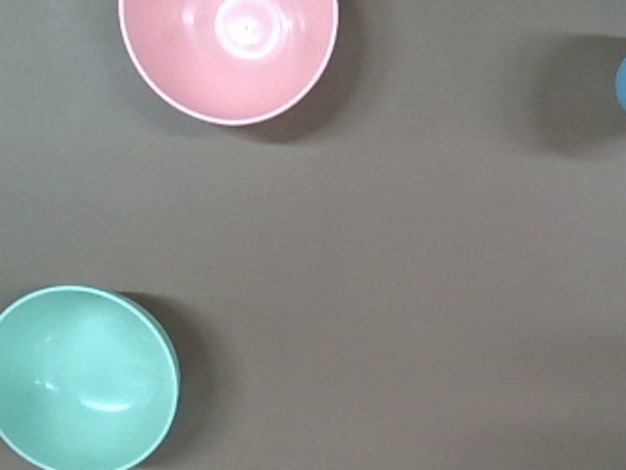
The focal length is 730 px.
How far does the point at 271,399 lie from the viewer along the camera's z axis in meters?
0.543

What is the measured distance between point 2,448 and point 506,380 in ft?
1.269

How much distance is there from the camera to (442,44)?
504mm

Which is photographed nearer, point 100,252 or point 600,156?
point 600,156

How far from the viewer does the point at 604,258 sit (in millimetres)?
500

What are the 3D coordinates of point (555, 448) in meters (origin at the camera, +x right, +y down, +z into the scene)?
(0.181, 0.159, 0.516)

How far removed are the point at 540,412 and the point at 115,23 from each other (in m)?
0.409

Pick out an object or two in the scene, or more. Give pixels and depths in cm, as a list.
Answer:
- green bowl (79,382): 55.8 cm

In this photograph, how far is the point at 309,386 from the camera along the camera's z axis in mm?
538

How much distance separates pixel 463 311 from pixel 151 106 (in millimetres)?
263

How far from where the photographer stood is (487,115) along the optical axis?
0.504 m

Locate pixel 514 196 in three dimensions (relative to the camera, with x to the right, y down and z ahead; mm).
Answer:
(142, -27, 506)

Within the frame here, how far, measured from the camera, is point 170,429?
0.557 metres

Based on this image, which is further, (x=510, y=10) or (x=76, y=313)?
(x=76, y=313)

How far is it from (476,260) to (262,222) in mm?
156

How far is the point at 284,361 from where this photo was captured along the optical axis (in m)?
0.539

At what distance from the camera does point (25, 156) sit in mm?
552
